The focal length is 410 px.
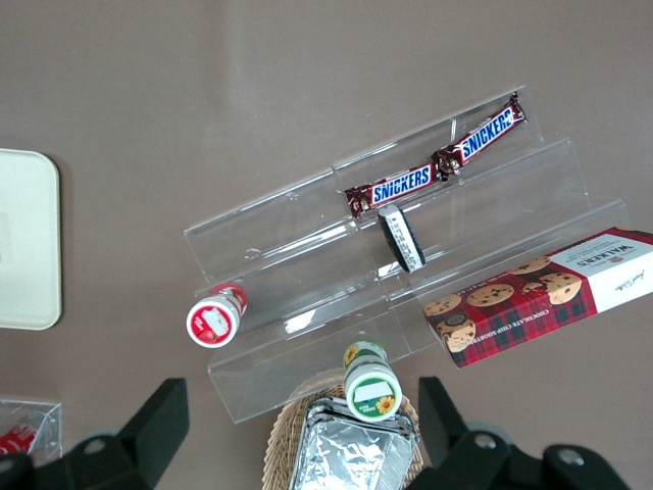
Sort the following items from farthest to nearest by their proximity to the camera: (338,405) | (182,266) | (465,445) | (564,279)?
(182,266) > (338,405) > (564,279) > (465,445)

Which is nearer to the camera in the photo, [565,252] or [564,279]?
[564,279]

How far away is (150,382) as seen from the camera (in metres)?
0.608

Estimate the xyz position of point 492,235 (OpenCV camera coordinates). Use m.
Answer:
(0.230, -0.010, 0.584)

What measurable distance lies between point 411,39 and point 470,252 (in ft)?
1.004

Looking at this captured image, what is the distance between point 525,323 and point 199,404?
48.2 centimetres

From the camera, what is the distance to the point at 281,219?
1.878 ft

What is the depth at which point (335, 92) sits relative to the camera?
556 millimetres

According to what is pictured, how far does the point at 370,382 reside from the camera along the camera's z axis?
343 mm

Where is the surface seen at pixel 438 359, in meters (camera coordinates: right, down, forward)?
(0.160, 0.179, 0.617)

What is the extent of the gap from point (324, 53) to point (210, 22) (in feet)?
0.511

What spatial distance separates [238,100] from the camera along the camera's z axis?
0.555m

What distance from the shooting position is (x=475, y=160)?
0.569 metres

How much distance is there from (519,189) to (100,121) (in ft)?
1.923

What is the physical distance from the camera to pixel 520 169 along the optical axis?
569mm

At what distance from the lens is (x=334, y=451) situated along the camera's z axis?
53.9cm

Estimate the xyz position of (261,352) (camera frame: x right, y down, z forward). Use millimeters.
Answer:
(-91, 141, 517)

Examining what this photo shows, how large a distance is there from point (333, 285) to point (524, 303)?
282mm

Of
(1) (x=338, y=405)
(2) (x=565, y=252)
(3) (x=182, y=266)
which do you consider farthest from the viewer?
(3) (x=182, y=266)

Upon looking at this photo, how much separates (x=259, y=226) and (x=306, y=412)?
0.864 feet

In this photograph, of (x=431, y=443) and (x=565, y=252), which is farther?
(x=565, y=252)

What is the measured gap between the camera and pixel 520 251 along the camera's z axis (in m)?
0.575

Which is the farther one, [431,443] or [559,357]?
[559,357]
